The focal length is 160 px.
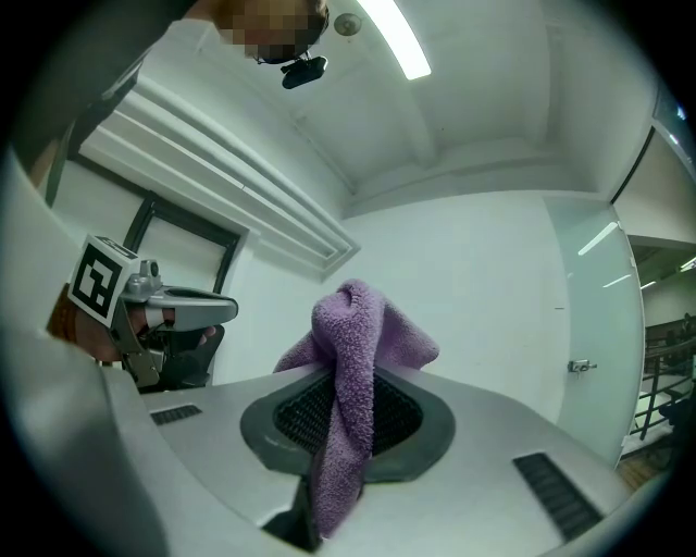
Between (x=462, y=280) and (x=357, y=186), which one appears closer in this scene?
(x=462, y=280)

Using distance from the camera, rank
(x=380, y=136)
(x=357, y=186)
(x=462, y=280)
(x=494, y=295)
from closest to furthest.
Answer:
(x=494, y=295), (x=462, y=280), (x=380, y=136), (x=357, y=186)

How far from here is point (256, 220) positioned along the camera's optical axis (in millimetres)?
1327

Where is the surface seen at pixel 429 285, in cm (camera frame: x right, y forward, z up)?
(67.9, 134.9, -5.8)

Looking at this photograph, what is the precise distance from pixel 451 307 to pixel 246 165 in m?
1.87

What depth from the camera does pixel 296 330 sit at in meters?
1.73

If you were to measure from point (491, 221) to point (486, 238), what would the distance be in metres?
0.20

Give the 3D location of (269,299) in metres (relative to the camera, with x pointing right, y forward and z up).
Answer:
(-0.797, 1.510, -0.204)

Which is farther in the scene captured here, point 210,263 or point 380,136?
point 380,136

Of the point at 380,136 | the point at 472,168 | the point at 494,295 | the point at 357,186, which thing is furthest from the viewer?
the point at 357,186

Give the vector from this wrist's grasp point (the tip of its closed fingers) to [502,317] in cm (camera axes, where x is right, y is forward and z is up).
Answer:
(112.6, 83.3, -22.8)

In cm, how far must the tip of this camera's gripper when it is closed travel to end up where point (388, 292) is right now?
149.4

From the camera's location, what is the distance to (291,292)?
173.6 centimetres

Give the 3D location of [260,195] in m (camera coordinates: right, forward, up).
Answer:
(-0.709, 1.122, 0.659)

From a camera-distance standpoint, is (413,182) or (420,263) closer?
(420,263)

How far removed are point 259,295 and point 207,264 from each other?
1.899 feet

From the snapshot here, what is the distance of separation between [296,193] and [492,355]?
1.86 meters

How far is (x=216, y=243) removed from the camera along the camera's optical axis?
128.5cm

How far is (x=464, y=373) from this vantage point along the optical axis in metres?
0.97

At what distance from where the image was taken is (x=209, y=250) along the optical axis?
1250 mm

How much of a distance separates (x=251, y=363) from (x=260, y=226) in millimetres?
1276

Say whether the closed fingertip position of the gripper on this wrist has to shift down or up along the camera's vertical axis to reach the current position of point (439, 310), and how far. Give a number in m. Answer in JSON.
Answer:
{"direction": "down", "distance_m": 0.204}

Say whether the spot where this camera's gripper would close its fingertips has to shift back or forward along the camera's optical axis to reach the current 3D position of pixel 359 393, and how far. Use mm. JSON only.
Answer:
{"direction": "back", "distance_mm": 28}

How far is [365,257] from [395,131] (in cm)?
165.6

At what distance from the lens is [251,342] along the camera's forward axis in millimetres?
1327

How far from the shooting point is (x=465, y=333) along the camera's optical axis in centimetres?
106.4

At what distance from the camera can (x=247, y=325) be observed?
4.292 feet
